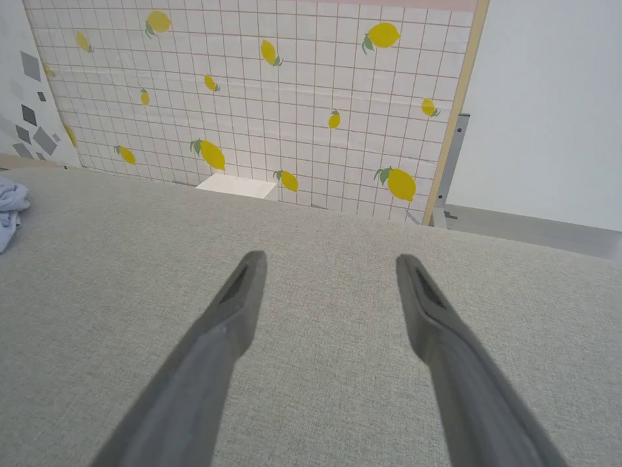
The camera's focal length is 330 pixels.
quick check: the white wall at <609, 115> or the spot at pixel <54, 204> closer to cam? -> The spot at pixel <54, 204>.
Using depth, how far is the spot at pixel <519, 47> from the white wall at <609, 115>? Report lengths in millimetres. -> That's roughly 311 mm.
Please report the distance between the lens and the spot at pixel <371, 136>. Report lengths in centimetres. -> Approximately 86.3 cm.
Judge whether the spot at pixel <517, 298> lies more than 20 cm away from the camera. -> Yes
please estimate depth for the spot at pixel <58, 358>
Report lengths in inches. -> About 9.6 in.
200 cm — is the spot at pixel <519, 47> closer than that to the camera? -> Yes
